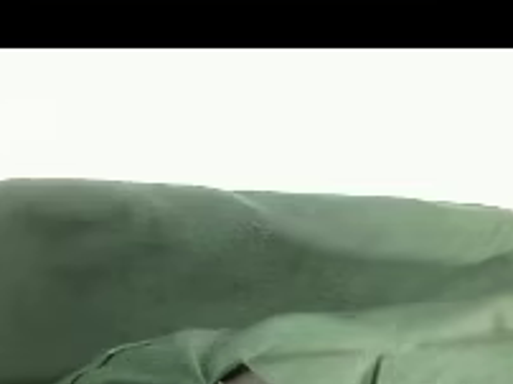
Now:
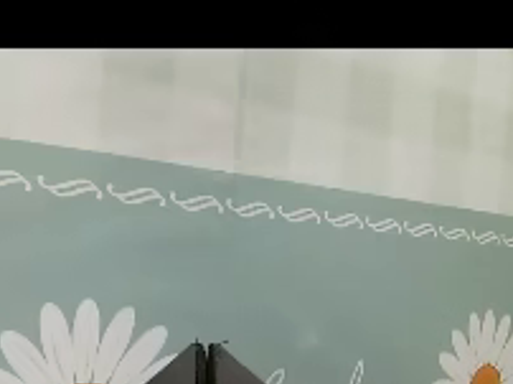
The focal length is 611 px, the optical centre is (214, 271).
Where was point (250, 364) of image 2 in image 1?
out of view
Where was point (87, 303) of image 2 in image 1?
out of view
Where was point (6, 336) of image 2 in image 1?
out of view
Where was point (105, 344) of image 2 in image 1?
out of view
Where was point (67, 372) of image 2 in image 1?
out of view
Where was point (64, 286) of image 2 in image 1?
out of view
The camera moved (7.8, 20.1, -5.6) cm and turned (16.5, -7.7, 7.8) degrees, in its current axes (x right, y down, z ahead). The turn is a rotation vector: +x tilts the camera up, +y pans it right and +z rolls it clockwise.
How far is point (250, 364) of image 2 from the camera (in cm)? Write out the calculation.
Same point in image 1: out of view, so can't triangulate
Depth by eye ~ 35.0 cm
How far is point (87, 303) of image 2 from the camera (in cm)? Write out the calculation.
Same point in image 1: out of view, so can't triangulate
Depth by eye ~ 29.8 cm
